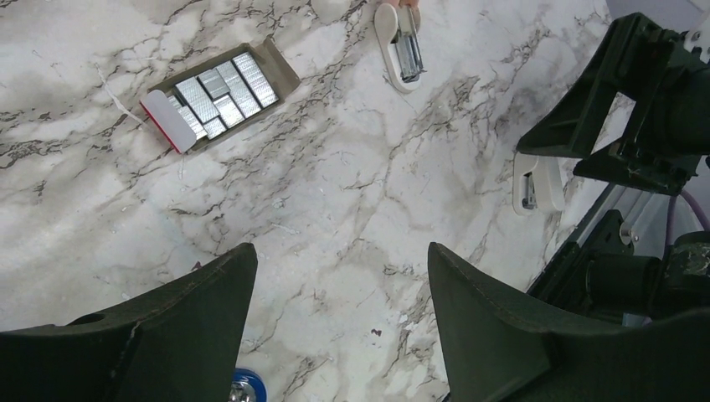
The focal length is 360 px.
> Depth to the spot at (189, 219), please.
8.3 in.
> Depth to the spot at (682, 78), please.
9.6 in.
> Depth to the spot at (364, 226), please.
10.7 in.
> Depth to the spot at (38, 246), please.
6.9 in.
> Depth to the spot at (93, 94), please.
7.5 in.
